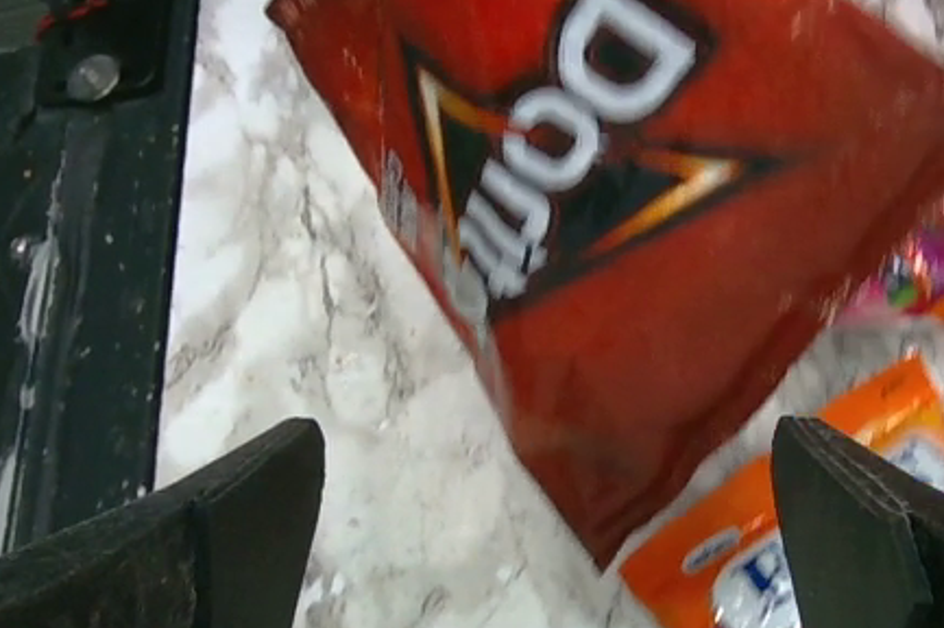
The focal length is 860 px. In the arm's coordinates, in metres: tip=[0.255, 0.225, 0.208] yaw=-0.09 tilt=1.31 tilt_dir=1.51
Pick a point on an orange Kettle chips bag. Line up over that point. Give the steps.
Orange Kettle chips bag: pixel (709, 574)
Where the gripper would land: (621, 579)
Gap right in the picture ≈ 0.032 m
Gap up in the picture ≈ 0.001 m
Picture right, in the arm's axes = (cos(yaw), sin(yaw)) = (cos(-0.09), sin(-0.09)) = (0.996, -0.090)
Picture up, in the arm's axes = (-sin(yaw), cos(yaw)) = (0.090, 0.996)
Move = gap right · picture right + gap up · picture up = 0.032 · (0.996, -0.090) + 0.001 · (0.090, 0.996) = (0.032, -0.002) m
Goal = tip + move = (0.255, 0.225) + (0.032, -0.002) = (0.287, 0.223) m
Length of the move = √(0.032² + (-0.002)²) = 0.032 m
Already lined up (within 0.02 m)? 0.032 ≥ 0.02, so no
